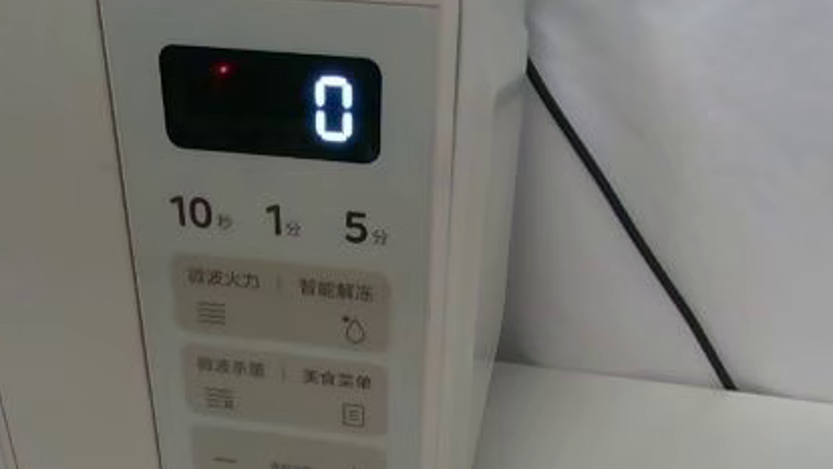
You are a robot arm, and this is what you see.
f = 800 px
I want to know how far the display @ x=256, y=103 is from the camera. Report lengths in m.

About 0.18 metres.

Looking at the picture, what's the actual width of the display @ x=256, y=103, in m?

About 0.02 metres.

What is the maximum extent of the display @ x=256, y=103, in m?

About 0.05 metres.

